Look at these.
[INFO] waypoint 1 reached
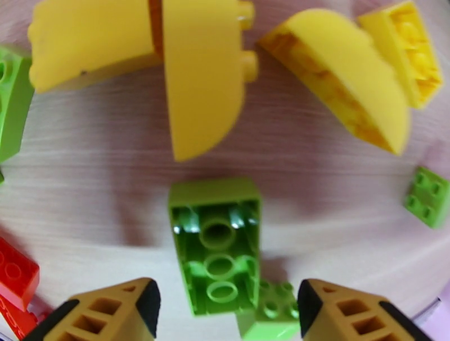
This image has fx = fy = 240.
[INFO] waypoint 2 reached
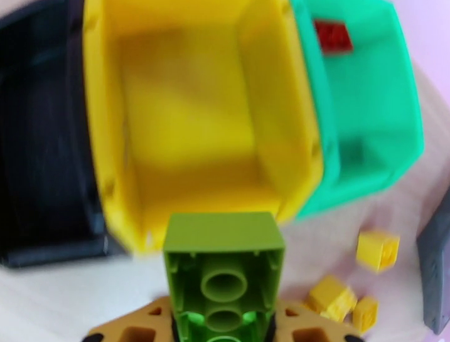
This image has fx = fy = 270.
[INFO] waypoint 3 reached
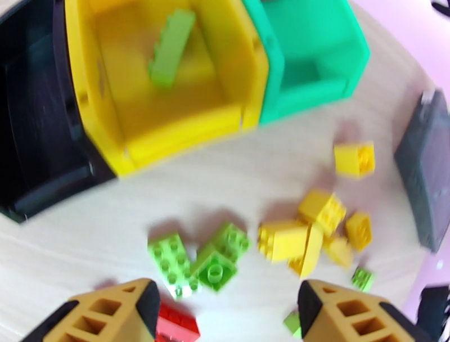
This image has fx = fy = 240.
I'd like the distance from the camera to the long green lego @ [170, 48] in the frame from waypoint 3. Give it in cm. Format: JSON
{"estimate_cm": 16}

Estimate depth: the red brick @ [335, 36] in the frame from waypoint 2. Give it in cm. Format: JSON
{"estimate_cm": 20}

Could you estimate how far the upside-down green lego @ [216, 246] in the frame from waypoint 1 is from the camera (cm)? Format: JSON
{"estimate_cm": 8}

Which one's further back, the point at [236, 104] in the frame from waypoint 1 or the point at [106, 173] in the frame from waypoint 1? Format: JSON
{"estimate": "point at [106, 173] in the frame from waypoint 1"}

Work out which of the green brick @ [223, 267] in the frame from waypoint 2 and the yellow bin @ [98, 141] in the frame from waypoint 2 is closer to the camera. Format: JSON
{"estimate": "green brick"}

